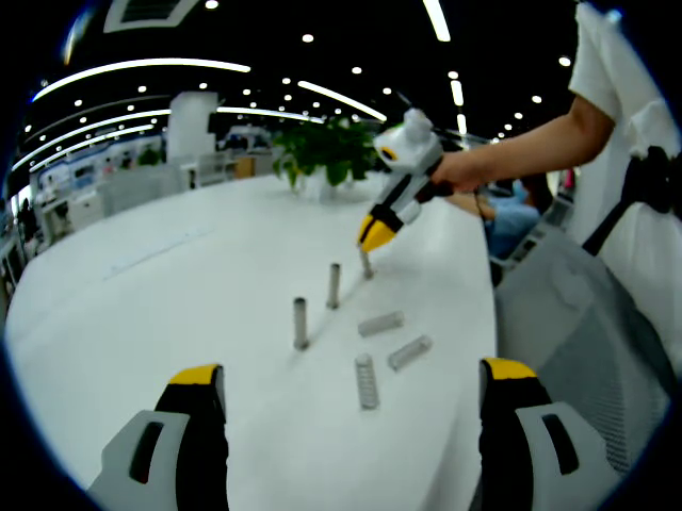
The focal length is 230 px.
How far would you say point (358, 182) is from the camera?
120.6cm

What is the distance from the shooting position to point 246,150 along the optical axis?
4.77 m

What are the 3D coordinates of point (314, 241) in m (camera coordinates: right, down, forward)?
(-0.066, -0.040, 0.445)

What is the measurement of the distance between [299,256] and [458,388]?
0.31m

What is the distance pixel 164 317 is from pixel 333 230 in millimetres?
383

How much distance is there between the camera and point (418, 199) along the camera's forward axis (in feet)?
0.92

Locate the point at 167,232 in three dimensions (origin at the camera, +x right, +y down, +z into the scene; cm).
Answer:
(-43.6, -6.9, 41.9)

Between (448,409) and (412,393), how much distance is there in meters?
0.04

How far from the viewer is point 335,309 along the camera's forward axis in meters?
0.27

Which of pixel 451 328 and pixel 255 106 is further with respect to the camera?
pixel 255 106

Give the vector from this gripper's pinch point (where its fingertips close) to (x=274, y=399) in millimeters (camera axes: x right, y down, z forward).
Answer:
(-65, 57, 41)

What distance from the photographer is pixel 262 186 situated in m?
0.93

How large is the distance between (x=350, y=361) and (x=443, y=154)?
0.29 meters

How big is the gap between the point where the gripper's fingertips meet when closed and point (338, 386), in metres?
0.08

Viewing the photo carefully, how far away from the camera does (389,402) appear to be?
0.17 m

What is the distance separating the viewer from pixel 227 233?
0.44 metres

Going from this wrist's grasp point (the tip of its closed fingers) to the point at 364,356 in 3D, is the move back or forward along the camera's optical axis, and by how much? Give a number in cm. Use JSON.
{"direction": "forward", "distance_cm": 9.5}

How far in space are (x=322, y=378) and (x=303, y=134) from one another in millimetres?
709

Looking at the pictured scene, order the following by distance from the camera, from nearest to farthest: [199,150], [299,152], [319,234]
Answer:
[319,234], [299,152], [199,150]

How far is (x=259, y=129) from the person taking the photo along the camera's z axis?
4808 millimetres

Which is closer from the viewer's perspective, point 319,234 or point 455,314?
point 455,314

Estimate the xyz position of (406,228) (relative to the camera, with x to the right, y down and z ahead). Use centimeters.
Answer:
(15.4, -8.6, 57.8)

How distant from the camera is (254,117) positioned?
4.59 metres

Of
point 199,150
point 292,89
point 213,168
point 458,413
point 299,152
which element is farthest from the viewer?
point 292,89

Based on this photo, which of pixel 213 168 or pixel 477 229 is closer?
pixel 477 229

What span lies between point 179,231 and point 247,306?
0.35 meters

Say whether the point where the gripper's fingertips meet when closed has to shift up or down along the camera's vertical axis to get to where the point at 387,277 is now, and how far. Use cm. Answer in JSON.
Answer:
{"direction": "up", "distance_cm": 3.3}
